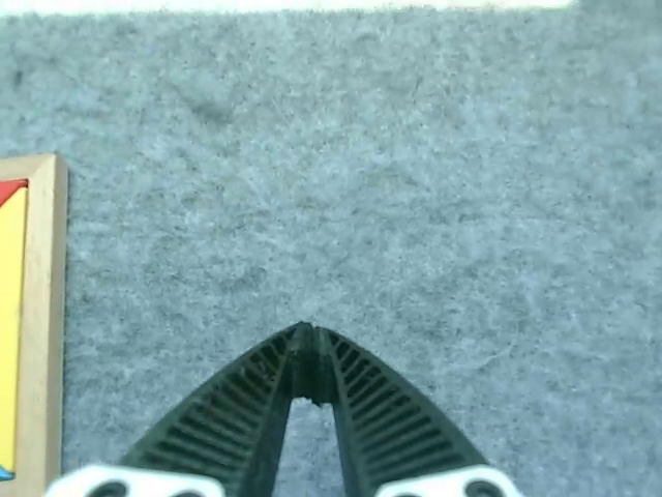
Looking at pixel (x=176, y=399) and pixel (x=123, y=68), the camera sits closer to pixel (x=176, y=399).
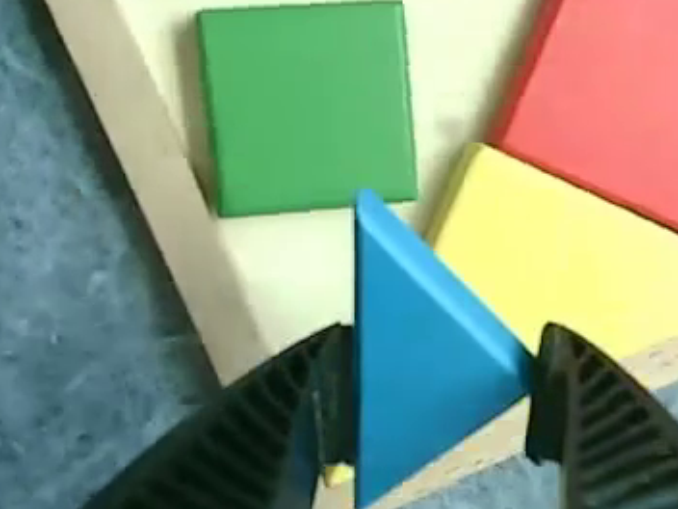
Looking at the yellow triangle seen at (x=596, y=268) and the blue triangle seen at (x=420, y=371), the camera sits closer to the blue triangle.
